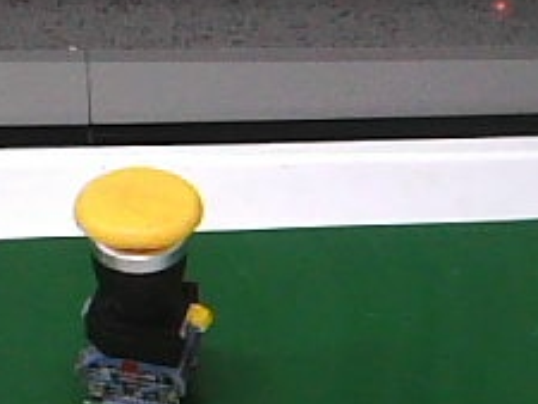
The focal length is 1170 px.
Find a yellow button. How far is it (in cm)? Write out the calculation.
Pixel: (132, 211)
Edges: (75, 210), (202, 210)
Apparent size = 202 − 75 = 127 px
True size ≈ 3.7 cm
Distance from the camera = focal length × true size / apparent size = 1170 × 3.7 / 127 = 34.1 cm
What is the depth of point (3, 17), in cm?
57.6
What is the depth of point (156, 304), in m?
0.35
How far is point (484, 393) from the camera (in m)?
0.39
